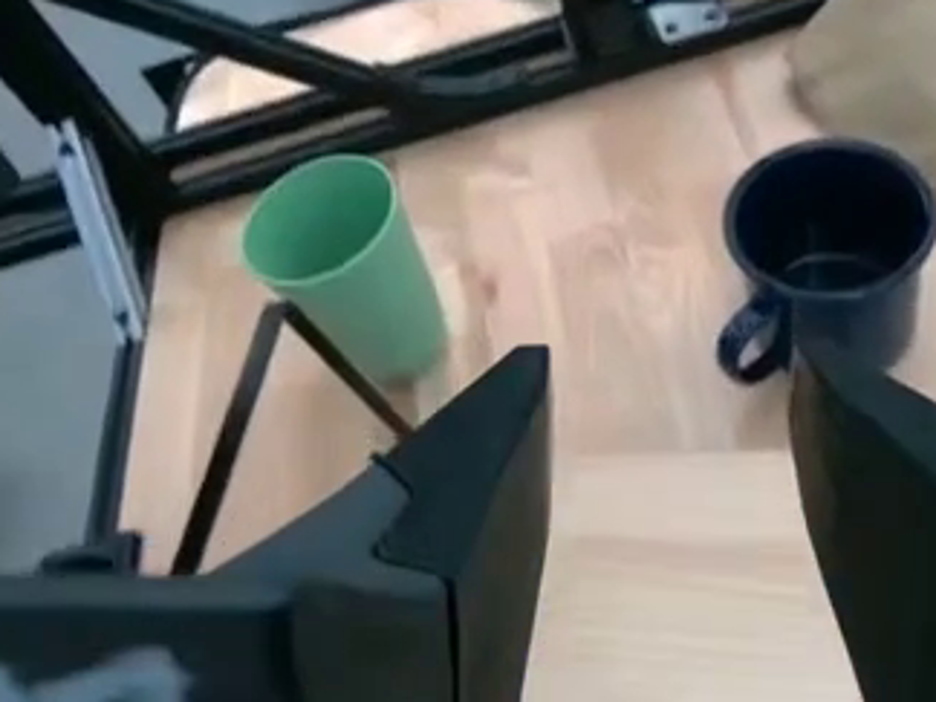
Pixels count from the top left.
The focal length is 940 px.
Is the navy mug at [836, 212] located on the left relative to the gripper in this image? no
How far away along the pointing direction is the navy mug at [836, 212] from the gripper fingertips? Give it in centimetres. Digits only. 37.5
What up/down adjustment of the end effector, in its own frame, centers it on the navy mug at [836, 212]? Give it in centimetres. down 11.4
